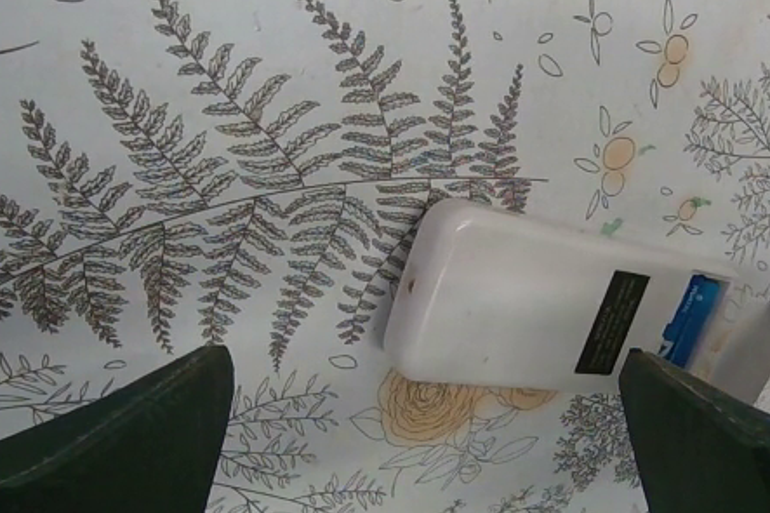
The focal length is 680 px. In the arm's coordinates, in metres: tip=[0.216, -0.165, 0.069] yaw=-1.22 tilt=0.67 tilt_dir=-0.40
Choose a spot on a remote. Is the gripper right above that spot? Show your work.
Remote: at (525, 312)
Spot straight below the gripper: (337, 280)
Error right in the image ~ 0.051 m
Error up in the image ~ -0.014 m
Image right, in the arm's axes = (cos(yaw), sin(yaw)) = (cos(-1.22), sin(-1.22)) = (0.344, -0.939)
Image up, in the arm's axes = (-sin(yaw), cos(yaw)) = (0.939, 0.344)
Move = error right * image right + error up * image up = 0.051 * (0.344, -0.939) + (-0.014) * (0.939, 0.344) = (0.004, -0.053) m
Goal = tip + move = (0.216, -0.165) + (0.004, -0.053) = (0.220, -0.218) m
Distance to move = sqrt(0.004**2 + (-0.053)**2) = 0.053 m
Lined up (within 0.02 m)? 0.053 >= 0.02, so no
